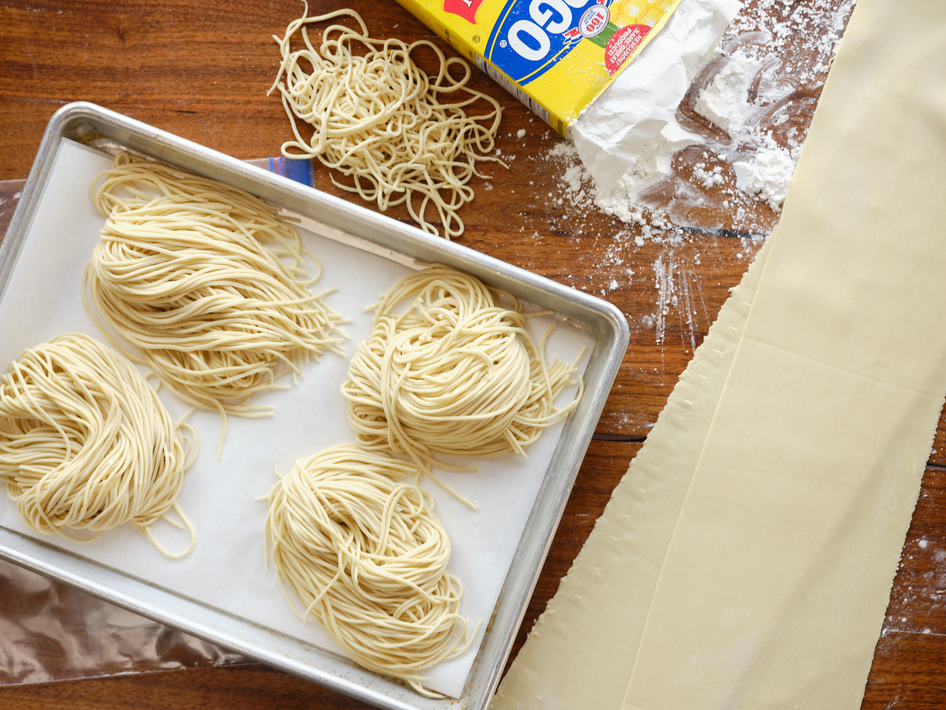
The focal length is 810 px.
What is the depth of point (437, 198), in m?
0.470
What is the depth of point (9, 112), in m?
0.476
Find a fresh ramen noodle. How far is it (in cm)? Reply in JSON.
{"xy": [203, 286], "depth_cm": 44.4}
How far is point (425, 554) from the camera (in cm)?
43.7
